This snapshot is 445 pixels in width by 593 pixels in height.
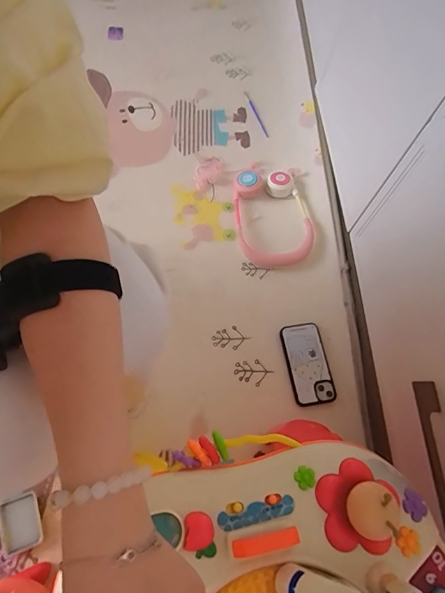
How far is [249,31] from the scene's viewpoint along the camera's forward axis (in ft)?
3.818

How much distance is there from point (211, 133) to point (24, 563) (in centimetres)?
91.2

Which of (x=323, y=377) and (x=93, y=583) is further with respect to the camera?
(x=323, y=377)

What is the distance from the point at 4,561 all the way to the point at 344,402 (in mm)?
572

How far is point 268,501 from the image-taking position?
1.147 feet

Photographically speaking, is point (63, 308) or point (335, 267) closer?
point (63, 308)

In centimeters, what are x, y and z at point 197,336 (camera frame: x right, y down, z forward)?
(-4.7, 7.6, 72.9)

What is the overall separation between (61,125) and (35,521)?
584 mm

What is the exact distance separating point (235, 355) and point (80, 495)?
530 mm

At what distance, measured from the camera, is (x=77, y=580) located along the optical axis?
0.195 meters

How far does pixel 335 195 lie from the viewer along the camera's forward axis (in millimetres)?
842

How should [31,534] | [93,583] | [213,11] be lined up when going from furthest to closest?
[213,11], [31,534], [93,583]

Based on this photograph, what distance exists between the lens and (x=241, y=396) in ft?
2.237

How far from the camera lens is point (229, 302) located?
2.510 ft

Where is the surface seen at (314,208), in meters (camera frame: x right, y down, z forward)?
(0.207, -0.198, 0.867)

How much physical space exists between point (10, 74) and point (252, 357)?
59.5 cm

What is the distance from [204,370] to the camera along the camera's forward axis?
70.1 centimetres

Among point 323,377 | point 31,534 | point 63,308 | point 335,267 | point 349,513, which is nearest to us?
point 63,308

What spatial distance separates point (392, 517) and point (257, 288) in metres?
0.510

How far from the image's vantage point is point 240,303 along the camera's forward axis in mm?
766

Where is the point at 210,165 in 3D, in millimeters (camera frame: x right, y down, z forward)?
(-29, -308, 913)

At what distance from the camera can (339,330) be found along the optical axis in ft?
2.374

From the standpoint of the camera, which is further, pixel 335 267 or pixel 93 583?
pixel 335 267
